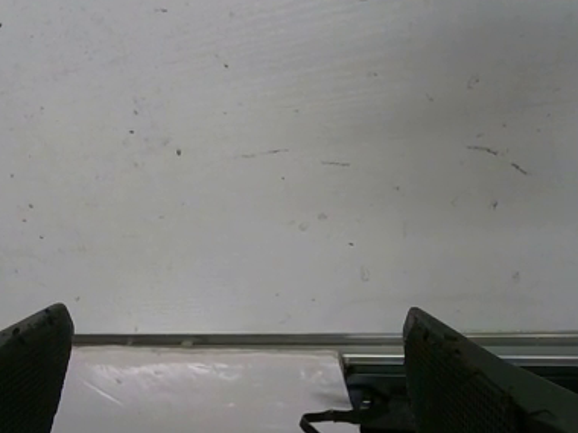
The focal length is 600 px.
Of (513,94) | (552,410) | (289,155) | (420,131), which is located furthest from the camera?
(289,155)

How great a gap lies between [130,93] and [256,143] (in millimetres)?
79

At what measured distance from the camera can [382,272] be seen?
391 mm

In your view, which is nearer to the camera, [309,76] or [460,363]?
[460,363]

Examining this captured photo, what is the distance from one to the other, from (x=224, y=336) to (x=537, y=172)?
26.4cm

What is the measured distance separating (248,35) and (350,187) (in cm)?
10.5

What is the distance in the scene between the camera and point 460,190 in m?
0.342

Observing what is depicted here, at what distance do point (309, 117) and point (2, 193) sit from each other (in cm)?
24.0

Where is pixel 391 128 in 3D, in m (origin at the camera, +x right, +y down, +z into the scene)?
(0.055, -0.047, 0.327)

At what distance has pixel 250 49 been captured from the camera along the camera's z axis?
0.317m

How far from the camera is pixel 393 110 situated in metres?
0.321

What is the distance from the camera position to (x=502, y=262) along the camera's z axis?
1.195 feet

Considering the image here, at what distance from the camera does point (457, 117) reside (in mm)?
315

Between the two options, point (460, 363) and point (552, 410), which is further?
point (460, 363)

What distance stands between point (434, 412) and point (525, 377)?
0.084ft

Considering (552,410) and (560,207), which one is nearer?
(552,410)

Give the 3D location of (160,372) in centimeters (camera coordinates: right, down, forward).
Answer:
(-11.3, 13.8, 51.2)

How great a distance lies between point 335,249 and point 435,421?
0.270m

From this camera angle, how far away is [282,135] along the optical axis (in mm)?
345

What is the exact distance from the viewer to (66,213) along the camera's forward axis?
423mm

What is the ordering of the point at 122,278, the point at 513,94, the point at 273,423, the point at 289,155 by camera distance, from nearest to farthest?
the point at 513,94, the point at 289,155, the point at 122,278, the point at 273,423

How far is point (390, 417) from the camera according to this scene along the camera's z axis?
47.8 centimetres

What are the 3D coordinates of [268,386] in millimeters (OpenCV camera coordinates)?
(-17, 142, 489)
